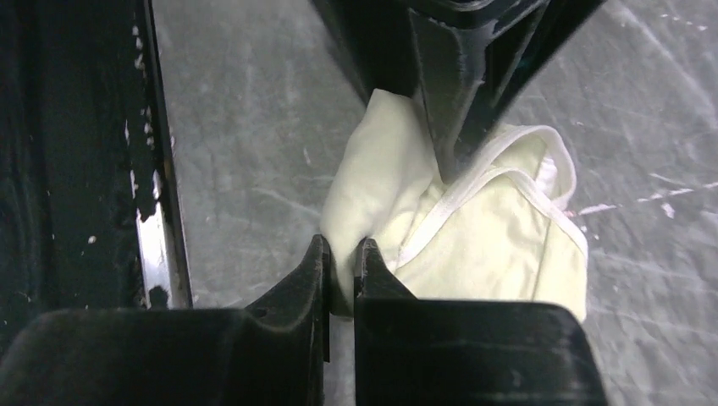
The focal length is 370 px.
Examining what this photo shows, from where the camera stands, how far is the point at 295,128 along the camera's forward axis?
168 millimetres

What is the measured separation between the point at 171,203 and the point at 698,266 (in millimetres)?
281

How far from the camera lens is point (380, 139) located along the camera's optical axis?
142mm

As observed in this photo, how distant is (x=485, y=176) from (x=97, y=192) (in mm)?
167

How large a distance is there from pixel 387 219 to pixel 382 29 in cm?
7.5

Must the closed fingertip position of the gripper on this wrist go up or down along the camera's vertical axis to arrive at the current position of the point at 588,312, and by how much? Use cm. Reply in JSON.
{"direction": "down", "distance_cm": 3.9}

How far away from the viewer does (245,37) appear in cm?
16.9

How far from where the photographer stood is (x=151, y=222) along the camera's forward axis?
14.9cm

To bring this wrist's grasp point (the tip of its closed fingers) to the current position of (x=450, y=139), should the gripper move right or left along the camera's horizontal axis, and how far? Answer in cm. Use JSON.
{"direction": "right", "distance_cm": 3.4}

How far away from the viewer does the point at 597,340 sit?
0.187 metres

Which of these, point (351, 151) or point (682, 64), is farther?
point (682, 64)

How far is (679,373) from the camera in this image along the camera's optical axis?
196 millimetres

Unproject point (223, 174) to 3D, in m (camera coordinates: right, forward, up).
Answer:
(-0.061, 0.159, 0.012)

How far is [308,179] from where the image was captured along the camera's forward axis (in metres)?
0.166

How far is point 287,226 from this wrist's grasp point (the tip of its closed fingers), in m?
0.032

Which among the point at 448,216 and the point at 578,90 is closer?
the point at 448,216

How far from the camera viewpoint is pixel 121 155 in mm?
150

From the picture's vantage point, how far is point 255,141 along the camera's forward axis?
16.3 centimetres

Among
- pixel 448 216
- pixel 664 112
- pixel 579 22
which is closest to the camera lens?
pixel 579 22

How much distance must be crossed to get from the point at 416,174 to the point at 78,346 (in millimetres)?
135

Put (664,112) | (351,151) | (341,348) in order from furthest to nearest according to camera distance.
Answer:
(664,112)
(351,151)
(341,348)

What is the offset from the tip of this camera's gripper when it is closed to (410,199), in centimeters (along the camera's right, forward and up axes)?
(2.5, 1.0, 2.0)

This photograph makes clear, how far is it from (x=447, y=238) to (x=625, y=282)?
109 millimetres

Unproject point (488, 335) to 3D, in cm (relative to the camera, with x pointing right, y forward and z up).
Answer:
(1.1, 3.2, -1.2)

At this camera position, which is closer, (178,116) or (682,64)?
(178,116)

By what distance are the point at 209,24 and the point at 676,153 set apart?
0.875 ft

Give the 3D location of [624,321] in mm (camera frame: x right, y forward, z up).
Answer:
(137, 192, -64)
